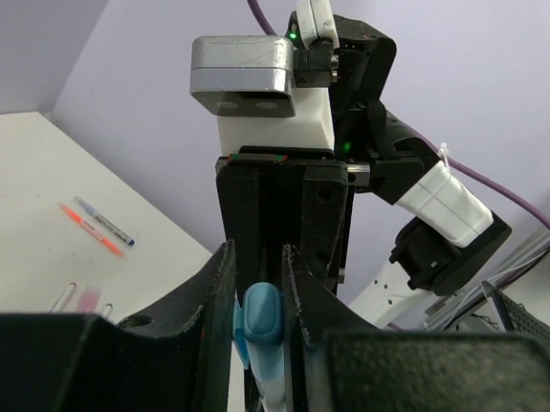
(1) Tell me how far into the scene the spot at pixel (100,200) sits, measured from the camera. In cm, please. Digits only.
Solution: 74.6
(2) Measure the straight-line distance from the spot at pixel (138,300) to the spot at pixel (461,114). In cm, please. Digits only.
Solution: 70.9
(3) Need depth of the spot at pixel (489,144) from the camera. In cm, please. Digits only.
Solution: 76.3
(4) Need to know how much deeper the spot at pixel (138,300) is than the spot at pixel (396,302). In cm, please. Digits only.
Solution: 10.5
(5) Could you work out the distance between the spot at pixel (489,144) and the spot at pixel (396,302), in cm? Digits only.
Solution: 45.1
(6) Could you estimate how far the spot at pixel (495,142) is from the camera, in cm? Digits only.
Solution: 76.0
